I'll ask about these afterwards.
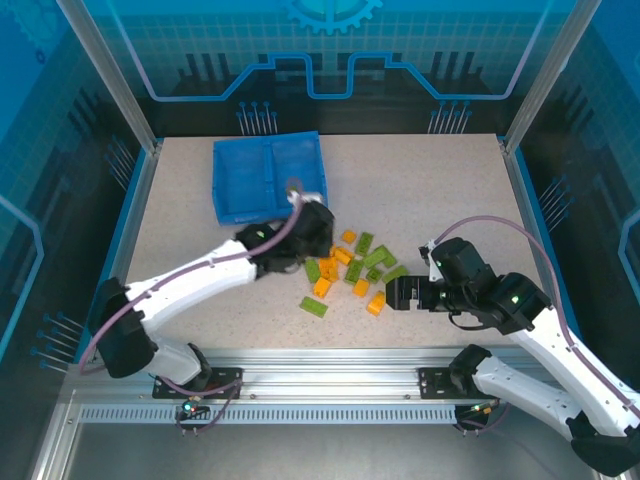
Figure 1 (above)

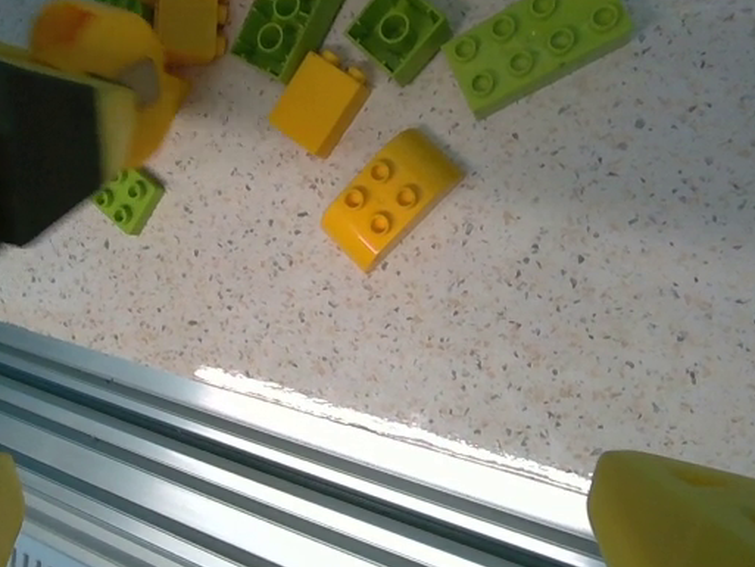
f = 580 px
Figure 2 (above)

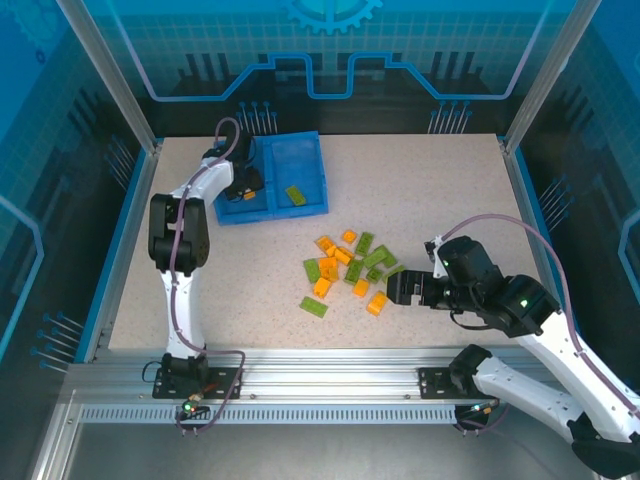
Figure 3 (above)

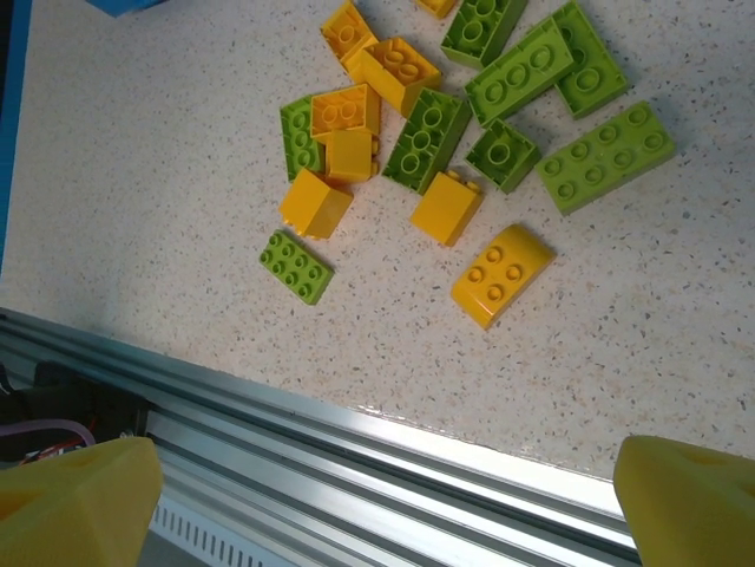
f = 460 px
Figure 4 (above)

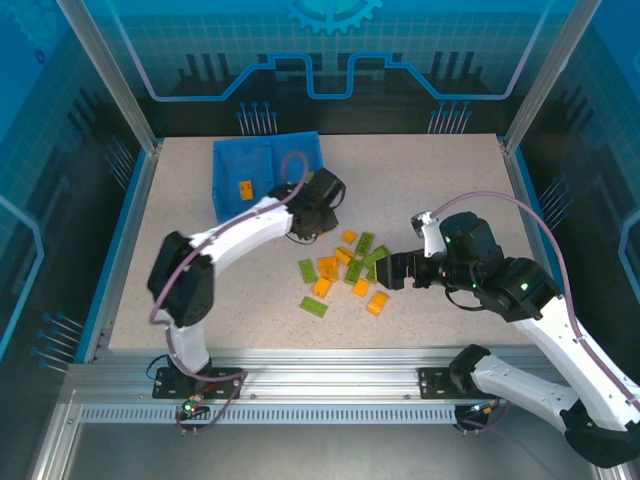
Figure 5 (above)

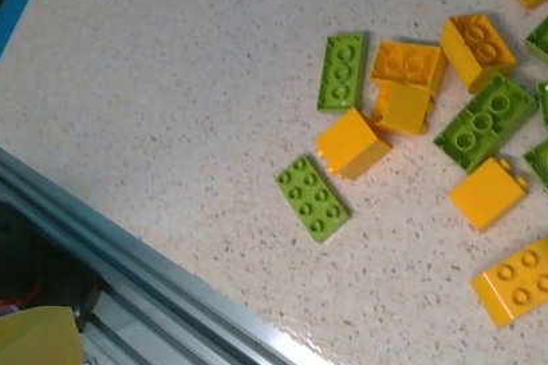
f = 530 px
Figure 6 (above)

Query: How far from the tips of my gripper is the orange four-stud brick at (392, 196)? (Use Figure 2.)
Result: 17.3 centimetres
